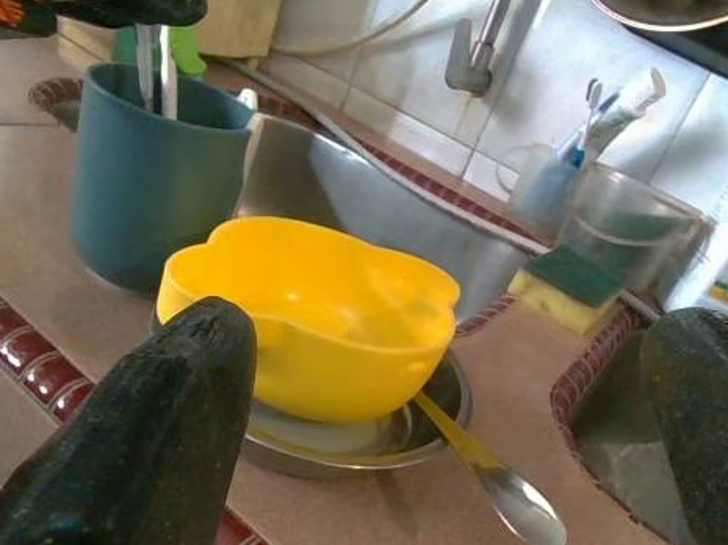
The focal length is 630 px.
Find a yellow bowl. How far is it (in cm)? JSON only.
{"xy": [354, 320], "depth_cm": 31.1}
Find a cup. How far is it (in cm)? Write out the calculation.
Location: (155, 179)
Endpoints: (76, 169), (239, 194)
Size in pixels = √((239 - 76)² + (194 - 169)²) = 165 px
Actual size ≈ 7.4 cm
Depth = focal length · actual size / size in pixels = 630 · 7.4 / 165 = 28.3 cm
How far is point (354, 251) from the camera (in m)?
0.314
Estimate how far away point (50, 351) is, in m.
0.261
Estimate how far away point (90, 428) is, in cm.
6.3
